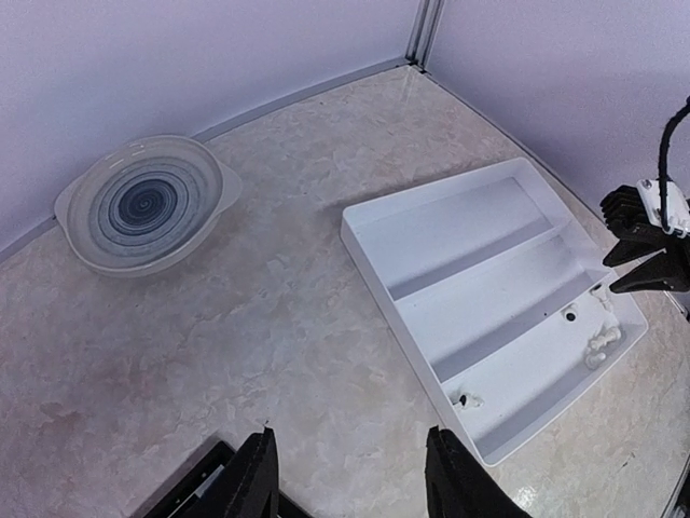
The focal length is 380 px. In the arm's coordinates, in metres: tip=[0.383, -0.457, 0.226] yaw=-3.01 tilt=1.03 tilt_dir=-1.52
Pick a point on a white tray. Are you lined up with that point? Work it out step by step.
White tray: at (472, 259)
Going straight down, the gripper lands at: (318, 469)
Gap right in the image ≈ 0.162 m
Gap up in the image ≈ 0.203 m
Image right, in the arm's axes = (cos(yaw), sin(yaw)) = (cos(-3.01), sin(-3.01)) = (-0.991, -0.131)
Image up, in the arm's axes = (-sin(yaw), cos(yaw)) = (0.131, -0.991)
Move = gap right · image right + gap up · image up = 0.162 · (-0.991, -0.131) + 0.203 · (0.131, -0.991) = (-0.134, -0.222) m
New position = tip + move = (0.383, -0.457) + (-0.134, -0.222) = (0.249, -0.679) m
Length of the move = √((-0.134)² + (-0.222)²) = 0.259 m
Lined up (within 0.02 m)? 0.259 ≥ 0.02, so no
